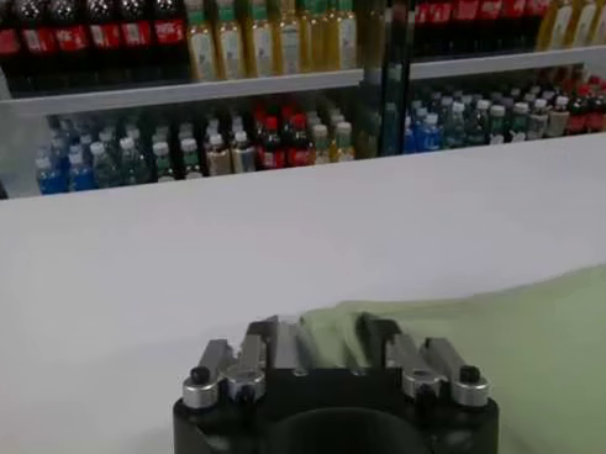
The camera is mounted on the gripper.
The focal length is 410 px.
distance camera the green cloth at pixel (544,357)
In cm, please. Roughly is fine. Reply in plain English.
About 22 centimetres from the camera.
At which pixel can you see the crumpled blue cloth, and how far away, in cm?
I can't spot any crumpled blue cloth.
